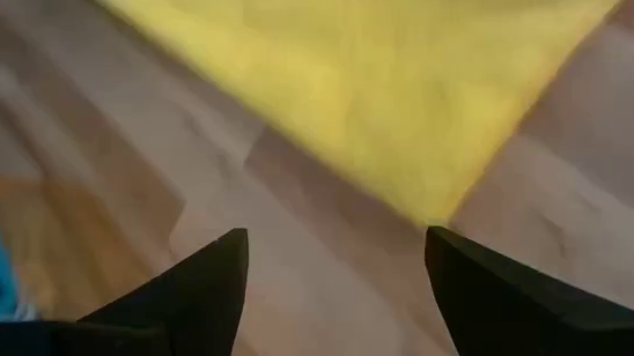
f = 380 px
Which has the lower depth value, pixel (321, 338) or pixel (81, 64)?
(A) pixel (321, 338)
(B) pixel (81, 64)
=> A
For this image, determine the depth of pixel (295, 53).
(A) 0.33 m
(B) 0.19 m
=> B
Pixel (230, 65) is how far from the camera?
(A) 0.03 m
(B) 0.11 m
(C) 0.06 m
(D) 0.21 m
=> D
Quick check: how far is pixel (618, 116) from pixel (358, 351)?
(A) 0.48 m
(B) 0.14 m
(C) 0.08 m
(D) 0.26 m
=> B
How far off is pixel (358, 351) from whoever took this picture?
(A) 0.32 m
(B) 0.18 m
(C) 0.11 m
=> B
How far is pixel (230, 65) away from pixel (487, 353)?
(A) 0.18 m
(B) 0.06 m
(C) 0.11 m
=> A
